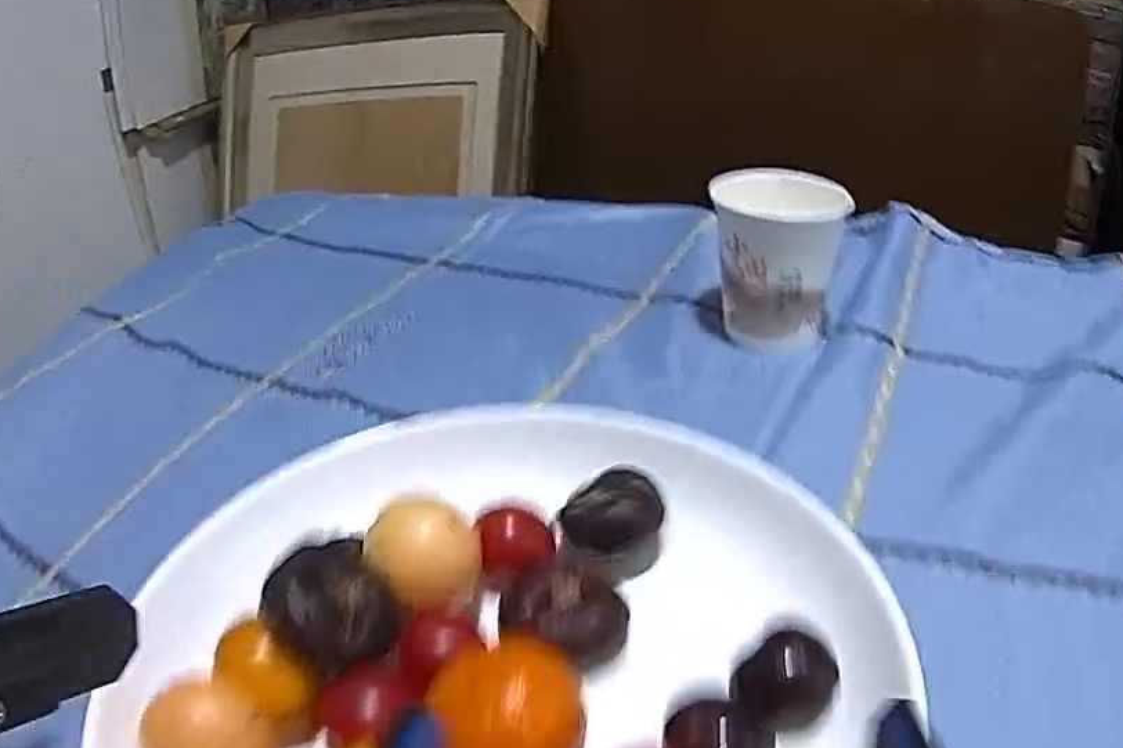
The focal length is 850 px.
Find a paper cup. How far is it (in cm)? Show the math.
Pixel: (780, 277)
Edges: (719, 260), (840, 246)
Span in pixels = √((840 - 719)² + (260 - 246)²) = 122 px
Physical span ≈ 6.2 cm
Distance = focal length × physical span / span in pixels = 850 × 6.2 / 122 = 43.2 cm
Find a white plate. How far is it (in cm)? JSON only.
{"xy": [793, 556], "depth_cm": 28.8}
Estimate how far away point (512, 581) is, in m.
0.28
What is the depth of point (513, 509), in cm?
29.2
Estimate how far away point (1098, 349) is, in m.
0.45
